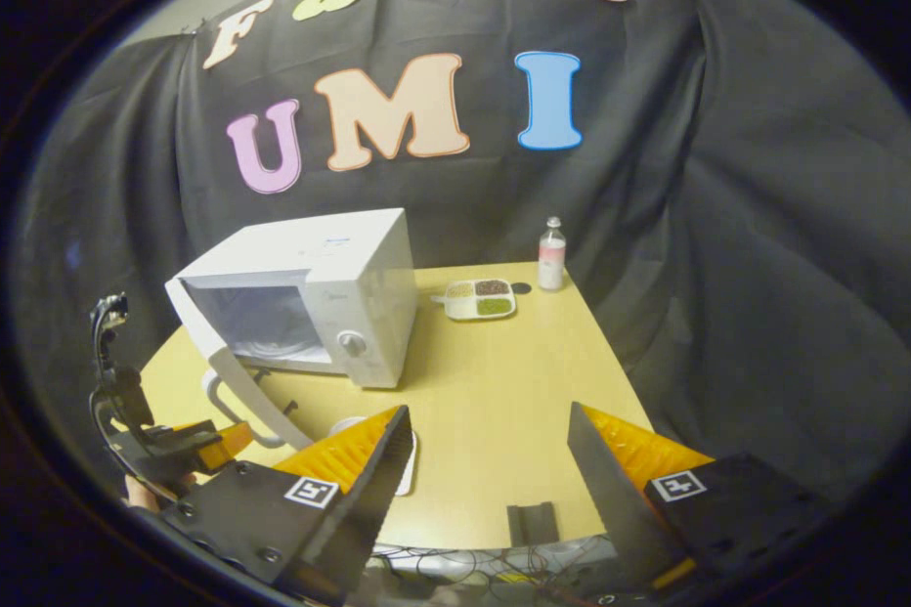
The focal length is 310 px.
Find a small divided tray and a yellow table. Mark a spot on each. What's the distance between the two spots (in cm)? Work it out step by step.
Small divided tray: at (480, 298), depth ≈ 73.6 cm
Yellow table: at (504, 380), depth ≈ 52.0 cm
Difference in the image plane ≈ 15.8 cm
Depth difference = 73.6 − 52.0 = 21.6 cm
Straight-line distance = √(difference in the image plane² + depth difference²) = √(15.8² + 21.6²) = 26.8 cm
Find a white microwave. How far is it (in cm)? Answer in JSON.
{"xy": [319, 298], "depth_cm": 40.2}
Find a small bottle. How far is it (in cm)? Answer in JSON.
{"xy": [551, 254], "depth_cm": 70.2}
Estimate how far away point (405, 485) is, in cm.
34.1
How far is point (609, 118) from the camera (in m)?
0.656
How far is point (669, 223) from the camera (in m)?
0.794
